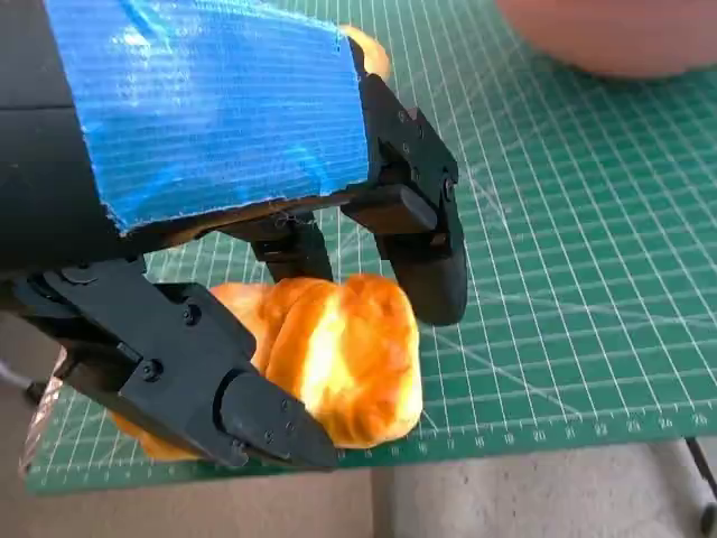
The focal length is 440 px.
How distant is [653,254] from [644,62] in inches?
3.49

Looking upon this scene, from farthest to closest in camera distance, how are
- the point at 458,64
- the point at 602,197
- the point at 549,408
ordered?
the point at 458,64 > the point at 602,197 > the point at 549,408

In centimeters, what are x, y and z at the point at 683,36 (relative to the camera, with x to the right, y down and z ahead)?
(12.9, -9.3, 17.1)

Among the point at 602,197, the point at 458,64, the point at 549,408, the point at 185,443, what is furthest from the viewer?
the point at 458,64

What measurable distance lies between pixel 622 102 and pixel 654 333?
130mm

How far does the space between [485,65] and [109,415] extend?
0.275 meters

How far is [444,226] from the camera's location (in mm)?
124

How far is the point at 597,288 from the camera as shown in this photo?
0.166 meters

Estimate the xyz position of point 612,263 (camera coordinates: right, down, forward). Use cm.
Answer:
(10.0, -0.3, 17.0)

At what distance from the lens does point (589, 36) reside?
0.616 feet

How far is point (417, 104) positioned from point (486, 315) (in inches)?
5.76

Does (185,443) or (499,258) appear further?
(499,258)

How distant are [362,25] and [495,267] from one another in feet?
0.807

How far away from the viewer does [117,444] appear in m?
0.177

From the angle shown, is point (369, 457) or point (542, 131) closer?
point (369, 457)

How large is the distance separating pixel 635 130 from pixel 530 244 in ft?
0.279

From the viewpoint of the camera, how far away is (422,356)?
0.167 m

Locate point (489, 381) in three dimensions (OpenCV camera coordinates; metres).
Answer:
(0.047, 0.039, 0.156)

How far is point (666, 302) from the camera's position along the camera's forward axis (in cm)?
15.7

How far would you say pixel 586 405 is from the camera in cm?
14.3

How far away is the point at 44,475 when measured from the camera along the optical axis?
0.581 ft

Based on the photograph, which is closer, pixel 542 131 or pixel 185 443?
pixel 185 443

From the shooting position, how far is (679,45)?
17.6 centimetres
